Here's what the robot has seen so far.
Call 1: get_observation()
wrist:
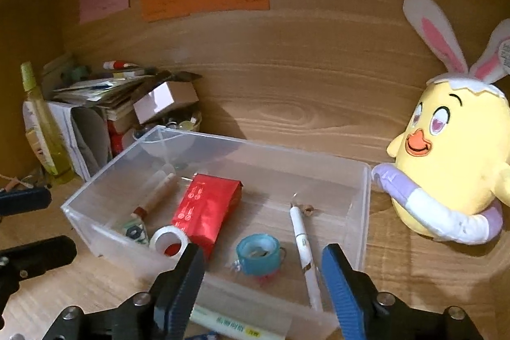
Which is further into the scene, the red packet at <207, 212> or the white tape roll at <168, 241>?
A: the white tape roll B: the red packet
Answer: B: the red packet
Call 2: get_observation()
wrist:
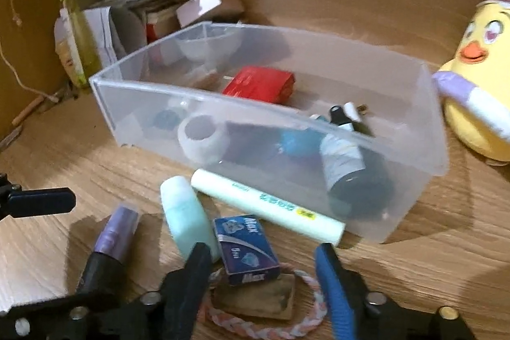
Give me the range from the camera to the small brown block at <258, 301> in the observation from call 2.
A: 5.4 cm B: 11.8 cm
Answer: B: 11.8 cm
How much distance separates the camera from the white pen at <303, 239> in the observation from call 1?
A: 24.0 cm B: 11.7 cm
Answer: A: 24.0 cm
